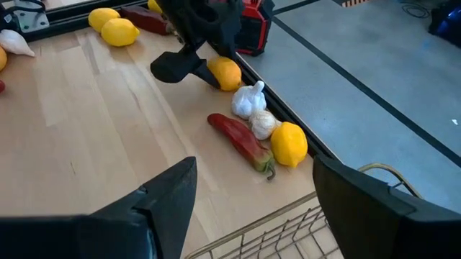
the depth at the garlic bulb @ (264, 122)? Tell me briefly.
36.0cm from the camera.
can u tell if the garlic bulb @ (264, 122) is left or right of gripper
Tell me briefly.
right
